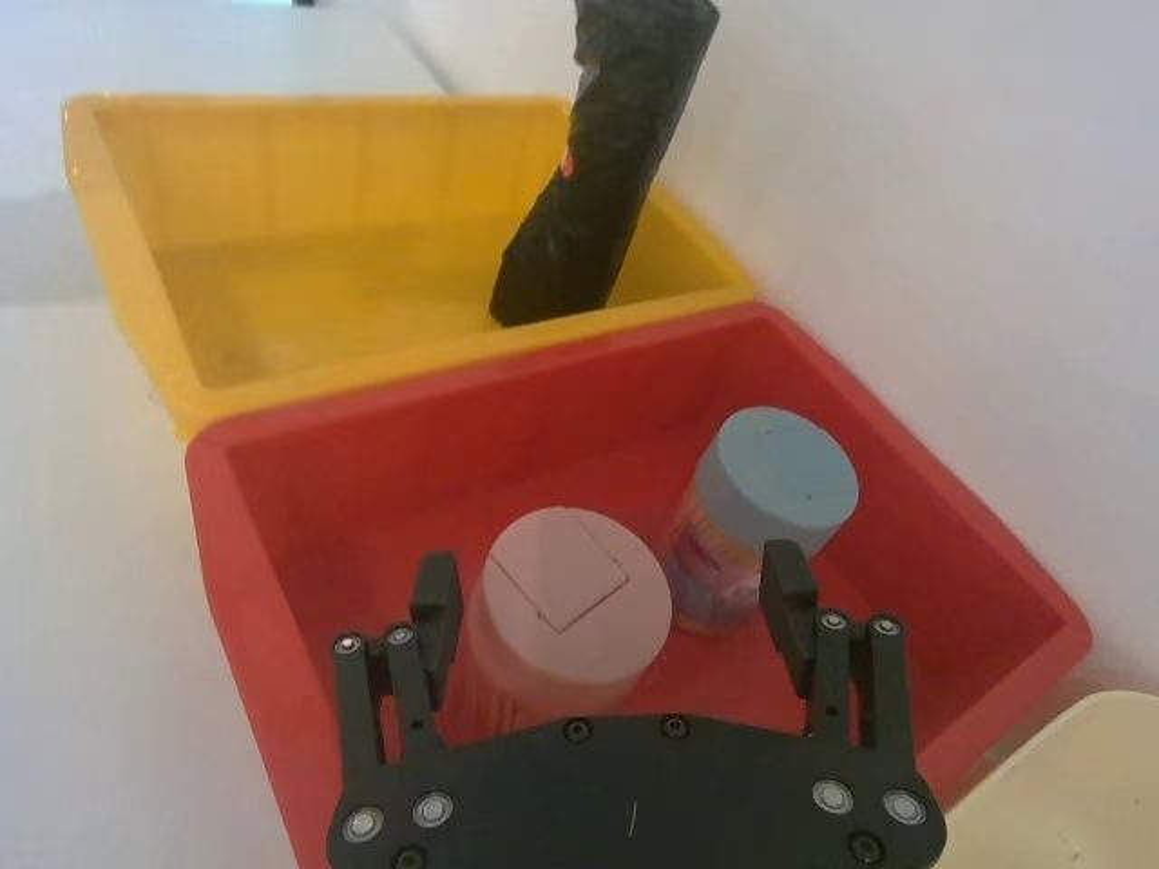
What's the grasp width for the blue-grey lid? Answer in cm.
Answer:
4.5 cm.
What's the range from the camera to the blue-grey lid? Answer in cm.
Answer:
22.1 cm.
